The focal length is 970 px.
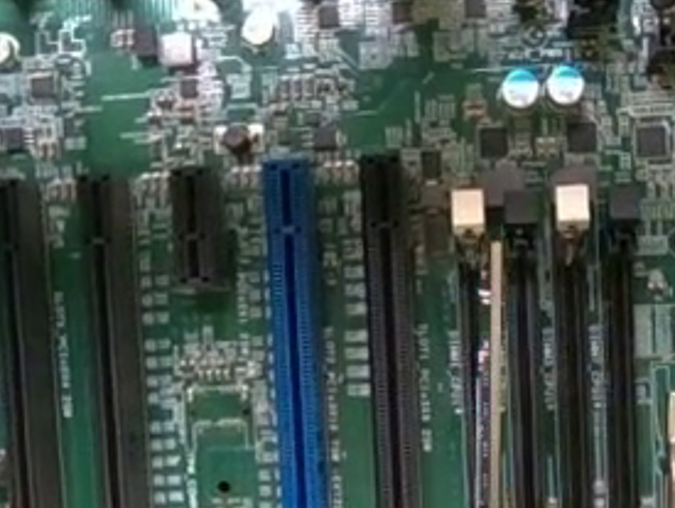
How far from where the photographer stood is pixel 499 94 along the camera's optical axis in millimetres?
213

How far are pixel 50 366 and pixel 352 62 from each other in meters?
0.095

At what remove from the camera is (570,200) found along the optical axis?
19.1cm

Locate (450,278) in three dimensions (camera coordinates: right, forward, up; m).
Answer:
(0.025, 0.212, -0.006)

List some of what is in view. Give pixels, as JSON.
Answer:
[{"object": "ram", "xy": [492, 455]}]

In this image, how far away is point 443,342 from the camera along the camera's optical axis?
8.31 inches

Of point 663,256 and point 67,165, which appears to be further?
point 67,165

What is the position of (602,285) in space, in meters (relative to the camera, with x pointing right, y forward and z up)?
(0.057, 0.205, -0.007)

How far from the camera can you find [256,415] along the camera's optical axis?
0.710 feet

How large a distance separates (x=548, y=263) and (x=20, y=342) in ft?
0.380

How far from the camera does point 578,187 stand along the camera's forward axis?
19.2 cm

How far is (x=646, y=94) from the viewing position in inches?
8.23

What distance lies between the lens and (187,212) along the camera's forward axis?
21.2cm

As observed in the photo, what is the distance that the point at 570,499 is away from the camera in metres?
0.201

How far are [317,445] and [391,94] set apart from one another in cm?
7.8

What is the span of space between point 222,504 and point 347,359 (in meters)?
0.044
